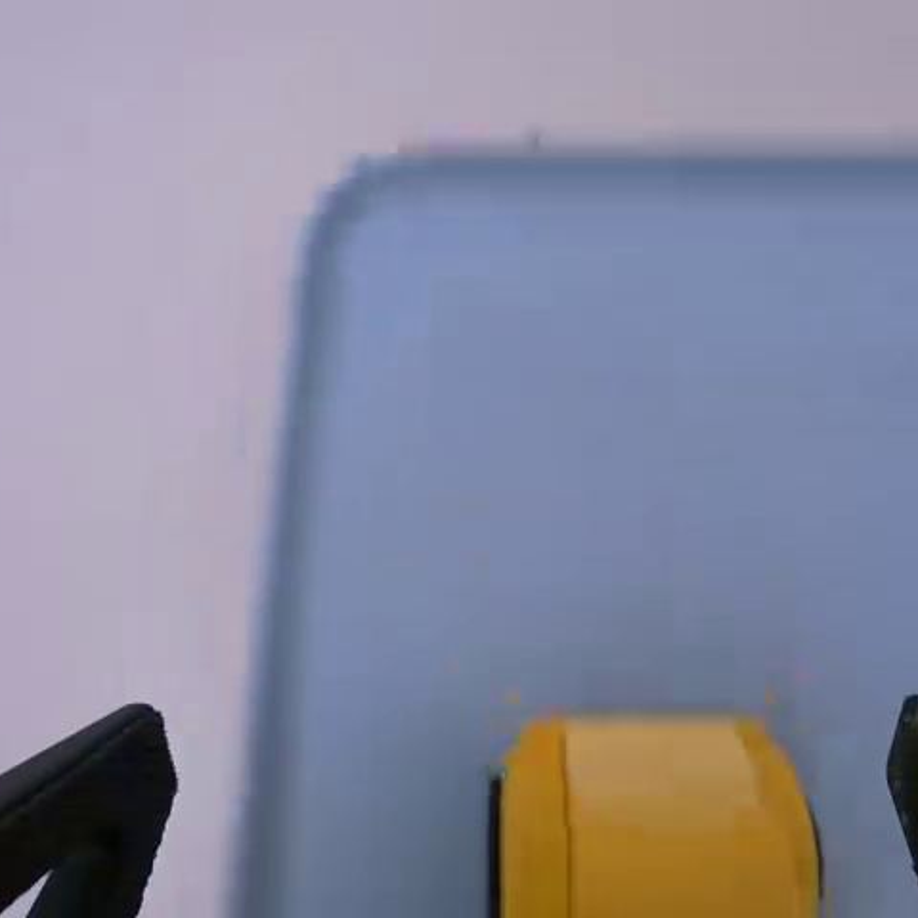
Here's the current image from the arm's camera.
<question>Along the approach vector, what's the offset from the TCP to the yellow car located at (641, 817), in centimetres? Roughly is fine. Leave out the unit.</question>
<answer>1</answer>
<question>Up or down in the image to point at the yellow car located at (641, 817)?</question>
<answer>down</answer>
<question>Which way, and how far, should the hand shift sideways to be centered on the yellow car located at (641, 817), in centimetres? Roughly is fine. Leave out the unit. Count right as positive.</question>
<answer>2</answer>
